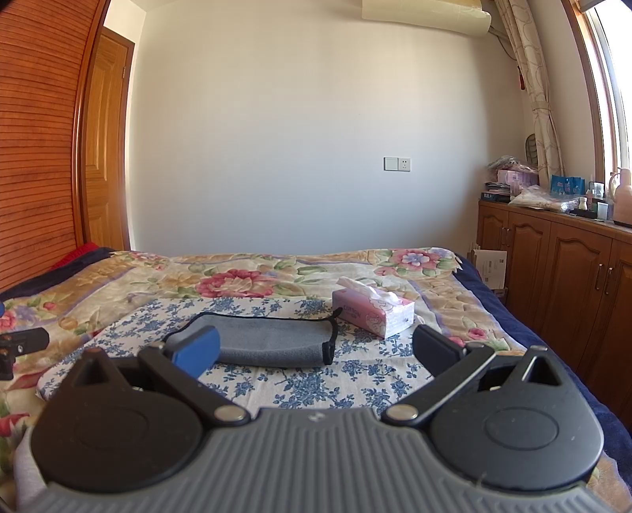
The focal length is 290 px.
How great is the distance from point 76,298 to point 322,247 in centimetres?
144.6

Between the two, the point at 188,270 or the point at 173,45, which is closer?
the point at 188,270

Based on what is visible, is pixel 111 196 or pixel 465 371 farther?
pixel 111 196

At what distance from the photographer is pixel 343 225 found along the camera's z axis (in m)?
1.82

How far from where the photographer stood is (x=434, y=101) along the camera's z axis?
5.169 ft

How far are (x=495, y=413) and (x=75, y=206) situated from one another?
1.30m

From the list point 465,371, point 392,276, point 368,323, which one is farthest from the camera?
point 392,276

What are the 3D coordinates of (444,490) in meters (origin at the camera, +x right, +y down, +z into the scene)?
(0.021, 0.038, 0.033)

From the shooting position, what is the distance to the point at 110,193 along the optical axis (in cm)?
162.4

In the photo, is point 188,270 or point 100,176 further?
point 100,176

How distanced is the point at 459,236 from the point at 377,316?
5.046 feet

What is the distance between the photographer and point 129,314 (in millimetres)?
591

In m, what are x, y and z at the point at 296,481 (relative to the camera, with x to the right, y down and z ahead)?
(-0.004, 0.037, 0.038)

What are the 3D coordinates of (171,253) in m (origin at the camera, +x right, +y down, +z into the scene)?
(-1.061, -0.036, 1.937)

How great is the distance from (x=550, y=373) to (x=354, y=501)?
0.07 metres

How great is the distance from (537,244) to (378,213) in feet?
3.22

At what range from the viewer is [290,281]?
0.91 metres

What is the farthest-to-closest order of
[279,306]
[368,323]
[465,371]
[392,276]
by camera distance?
[392,276] → [279,306] → [368,323] → [465,371]

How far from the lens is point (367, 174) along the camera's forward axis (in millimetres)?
1731

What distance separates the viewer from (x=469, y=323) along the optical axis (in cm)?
58.7

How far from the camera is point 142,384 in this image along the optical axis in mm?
73

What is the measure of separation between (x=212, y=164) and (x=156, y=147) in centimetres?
48.8

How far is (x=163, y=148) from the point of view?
5.708 ft
